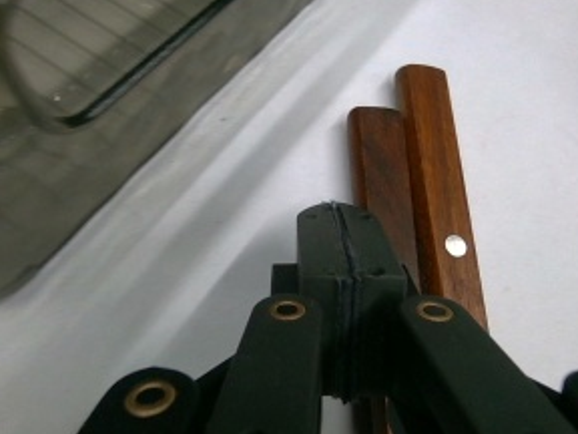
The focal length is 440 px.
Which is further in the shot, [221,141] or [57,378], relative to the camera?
[221,141]

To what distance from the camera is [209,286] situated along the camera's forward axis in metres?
0.109

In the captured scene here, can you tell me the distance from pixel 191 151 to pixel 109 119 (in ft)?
0.105

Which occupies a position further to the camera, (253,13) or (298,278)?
(253,13)

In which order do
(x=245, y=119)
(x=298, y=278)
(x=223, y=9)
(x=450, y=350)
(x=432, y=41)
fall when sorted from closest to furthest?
1. (x=450, y=350)
2. (x=298, y=278)
3. (x=223, y=9)
4. (x=245, y=119)
5. (x=432, y=41)

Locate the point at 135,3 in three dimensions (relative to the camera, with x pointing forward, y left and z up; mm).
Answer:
(145, 51, 72)

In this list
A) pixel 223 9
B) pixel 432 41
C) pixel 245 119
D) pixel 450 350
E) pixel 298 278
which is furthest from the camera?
pixel 432 41

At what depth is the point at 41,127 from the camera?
0.261ft

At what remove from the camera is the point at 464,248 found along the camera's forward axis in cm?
11.3

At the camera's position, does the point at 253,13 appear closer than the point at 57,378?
No

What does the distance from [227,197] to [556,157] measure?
107 mm

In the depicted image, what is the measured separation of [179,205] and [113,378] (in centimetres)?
4.5

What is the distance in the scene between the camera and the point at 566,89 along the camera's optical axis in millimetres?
153

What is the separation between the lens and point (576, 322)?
0.383 ft

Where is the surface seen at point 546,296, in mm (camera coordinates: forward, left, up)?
(119, -71, -22)

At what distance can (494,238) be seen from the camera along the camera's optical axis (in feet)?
0.408

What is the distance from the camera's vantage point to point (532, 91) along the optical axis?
0.494 ft

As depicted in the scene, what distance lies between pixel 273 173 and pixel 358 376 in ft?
0.212

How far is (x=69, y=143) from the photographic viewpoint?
0.089 meters

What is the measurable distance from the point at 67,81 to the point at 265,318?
0.337 ft

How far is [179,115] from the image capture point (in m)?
0.121

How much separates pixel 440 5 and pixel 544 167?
0.074 metres

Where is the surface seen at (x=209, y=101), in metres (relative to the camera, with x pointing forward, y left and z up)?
(0.132, 0.024, 0.035)
